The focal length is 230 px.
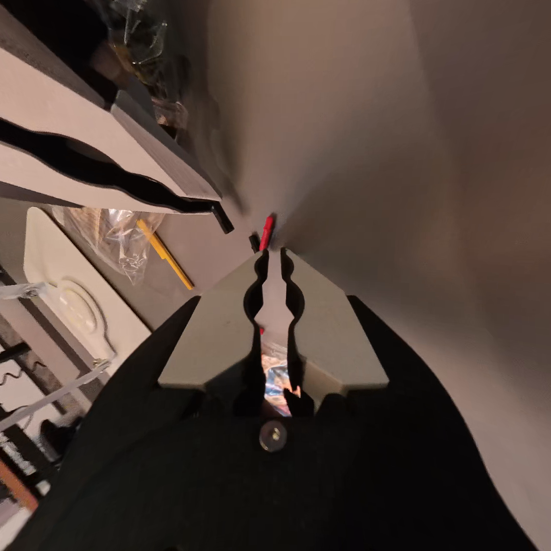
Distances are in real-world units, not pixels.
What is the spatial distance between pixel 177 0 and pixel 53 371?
636 millimetres

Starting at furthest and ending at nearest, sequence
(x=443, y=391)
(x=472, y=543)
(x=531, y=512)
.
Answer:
(x=531, y=512) > (x=443, y=391) > (x=472, y=543)

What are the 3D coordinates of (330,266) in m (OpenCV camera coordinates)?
(0.034, -0.006, 0.144)

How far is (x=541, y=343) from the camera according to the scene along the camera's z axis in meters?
0.114

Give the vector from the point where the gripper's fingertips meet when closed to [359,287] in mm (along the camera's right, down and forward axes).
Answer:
(51, 23, -10)

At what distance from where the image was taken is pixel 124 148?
9.6 cm

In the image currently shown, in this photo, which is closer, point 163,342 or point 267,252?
point 163,342

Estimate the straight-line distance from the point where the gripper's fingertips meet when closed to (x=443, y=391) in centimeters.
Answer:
11.1

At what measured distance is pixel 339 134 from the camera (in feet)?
0.380

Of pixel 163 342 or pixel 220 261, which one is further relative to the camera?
pixel 220 261

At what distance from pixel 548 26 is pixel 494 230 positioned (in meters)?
0.070

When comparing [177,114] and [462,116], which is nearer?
[462,116]

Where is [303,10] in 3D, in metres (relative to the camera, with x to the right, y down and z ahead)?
(0.012, -0.118, 0.103)

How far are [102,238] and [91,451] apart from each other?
0.232 metres

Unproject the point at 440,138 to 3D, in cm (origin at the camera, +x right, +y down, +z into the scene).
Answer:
(7.2, -6.0, 10.1)

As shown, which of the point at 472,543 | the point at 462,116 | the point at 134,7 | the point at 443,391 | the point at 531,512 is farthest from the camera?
the point at 531,512

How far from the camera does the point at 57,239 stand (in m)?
0.262

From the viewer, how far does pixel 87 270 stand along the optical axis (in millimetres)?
261

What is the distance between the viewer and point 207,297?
0.094 m

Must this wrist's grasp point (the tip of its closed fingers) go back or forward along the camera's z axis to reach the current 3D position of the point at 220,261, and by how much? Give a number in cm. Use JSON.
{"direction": "forward", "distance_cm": 2.8}

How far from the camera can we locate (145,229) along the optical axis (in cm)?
19.5

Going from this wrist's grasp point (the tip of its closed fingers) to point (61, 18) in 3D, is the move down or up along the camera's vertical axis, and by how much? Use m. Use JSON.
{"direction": "up", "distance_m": 0.069}

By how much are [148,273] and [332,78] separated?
0.209 meters

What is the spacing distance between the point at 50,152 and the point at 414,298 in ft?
0.626

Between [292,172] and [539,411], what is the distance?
189 millimetres

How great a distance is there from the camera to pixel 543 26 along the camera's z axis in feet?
0.260

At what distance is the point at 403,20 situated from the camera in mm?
92
